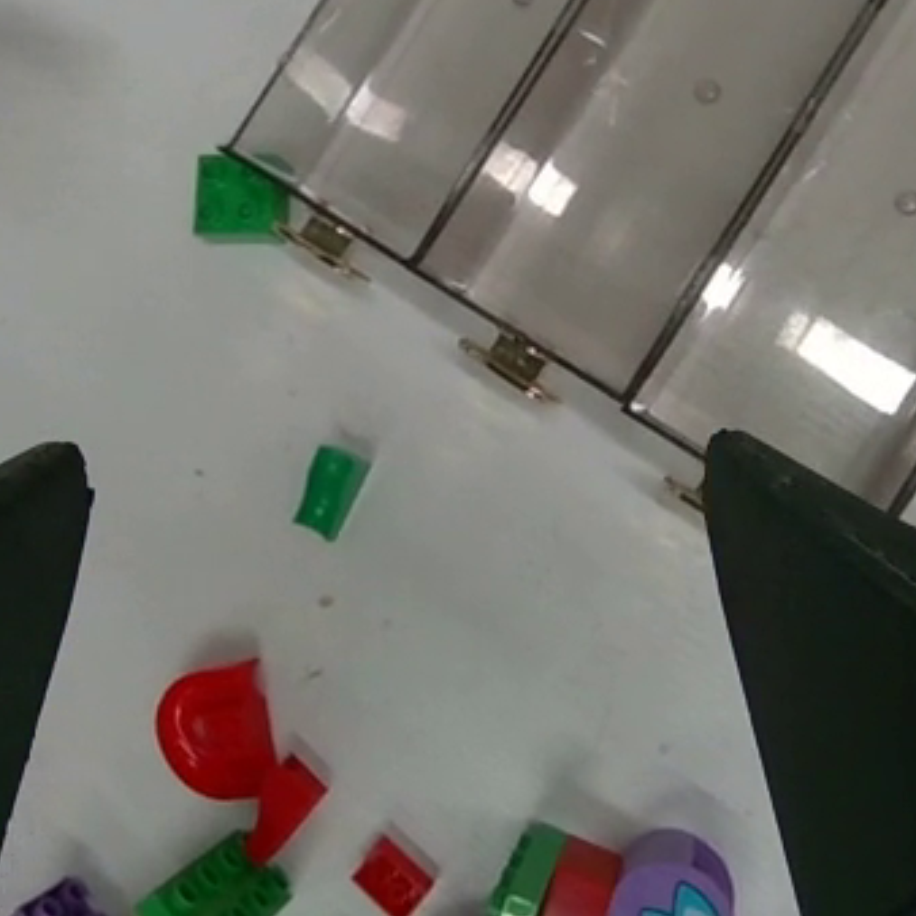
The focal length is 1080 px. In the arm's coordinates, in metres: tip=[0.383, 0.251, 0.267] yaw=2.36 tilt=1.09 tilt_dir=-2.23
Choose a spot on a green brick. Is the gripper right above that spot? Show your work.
Green brick: at (212, 909)
Going straight down, the gripper lands at: (583, 510)
Gap right in the image ≈ -0.121 m
Gap up in the image ≈ -0.128 m
Image right, in the arm's axes = (cos(yaw), sin(yaw)) = (cos(2.36), sin(2.36)) = (-0.710, 0.704)
Image up, in the arm's axes = (-sin(yaw), cos(yaw)) = (-0.704, -0.710)
Move = gap right · image right + gap up · image up = -0.121 · (-0.710, 0.704) + (-0.128) · (-0.704, -0.710) = (0.176, 0.006) m
New position = tip + move = (0.383, 0.251) + (0.176, 0.006) = (0.559, 0.257) m
Distance to move = √(0.176² + 0.006²) = 0.176 m
Lined up (within 0.02 m)? 0.176 ≥ 0.02, so no
